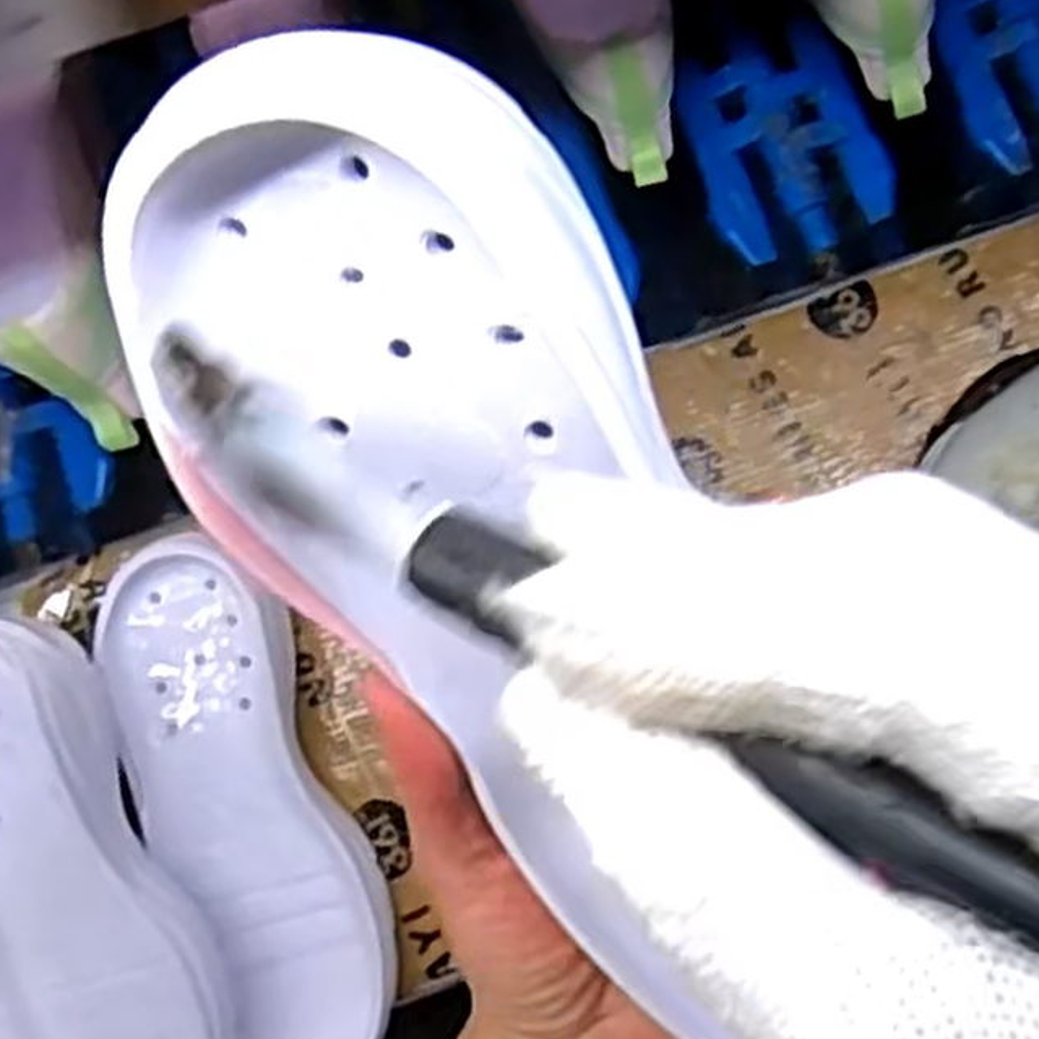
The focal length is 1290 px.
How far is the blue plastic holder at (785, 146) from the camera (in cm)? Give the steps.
Edges: (733, 46), (833, 252)
Physical size ≈ 11.5 cm
Size in the image = √((833 - 733)² + (252 - 46)²) = 229 px
Distance from the camera = focal length · physical size / size in the image = 1290 · 11.5 / 229 = 64.8 cm
